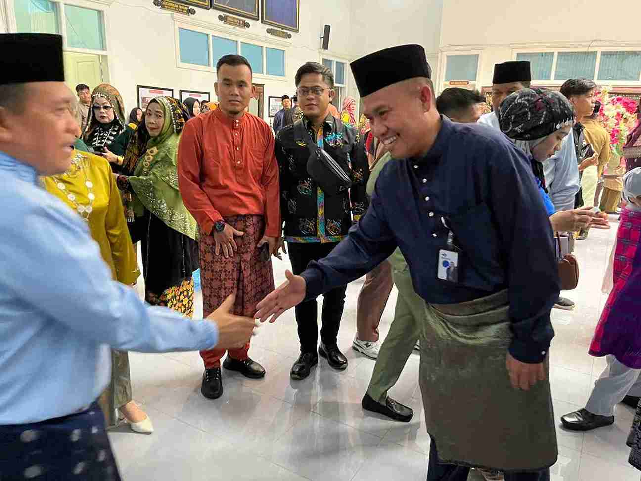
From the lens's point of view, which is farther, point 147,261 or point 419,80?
point 147,261

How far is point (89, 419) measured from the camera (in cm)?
92

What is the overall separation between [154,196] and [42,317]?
1886 millimetres

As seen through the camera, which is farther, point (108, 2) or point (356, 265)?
point (108, 2)

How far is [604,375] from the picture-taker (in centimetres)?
214

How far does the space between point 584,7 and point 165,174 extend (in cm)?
1205

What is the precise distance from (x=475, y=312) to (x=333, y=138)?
1489 mm

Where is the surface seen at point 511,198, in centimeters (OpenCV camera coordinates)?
(47, -10, 113)

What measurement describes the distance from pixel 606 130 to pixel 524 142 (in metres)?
4.99

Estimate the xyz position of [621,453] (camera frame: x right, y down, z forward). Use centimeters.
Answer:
(133, 93, 202)

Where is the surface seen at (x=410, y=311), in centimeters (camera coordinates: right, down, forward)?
(42, 33, 213)

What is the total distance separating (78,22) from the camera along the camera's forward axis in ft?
24.4

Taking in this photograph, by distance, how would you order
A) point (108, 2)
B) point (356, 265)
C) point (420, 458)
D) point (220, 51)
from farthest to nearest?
point (220, 51), point (108, 2), point (420, 458), point (356, 265)

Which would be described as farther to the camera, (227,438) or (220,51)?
(220,51)

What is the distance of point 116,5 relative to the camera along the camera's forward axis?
7.84 metres

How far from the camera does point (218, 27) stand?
10047 mm

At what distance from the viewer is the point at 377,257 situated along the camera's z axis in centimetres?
151

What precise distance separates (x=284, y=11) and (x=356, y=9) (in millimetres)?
3771

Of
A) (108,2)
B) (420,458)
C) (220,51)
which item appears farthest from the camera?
(220,51)

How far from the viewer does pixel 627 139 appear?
2.82 meters

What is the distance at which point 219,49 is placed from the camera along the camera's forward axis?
10.3 metres

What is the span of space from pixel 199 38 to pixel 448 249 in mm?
9875

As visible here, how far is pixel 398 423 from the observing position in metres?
2.21
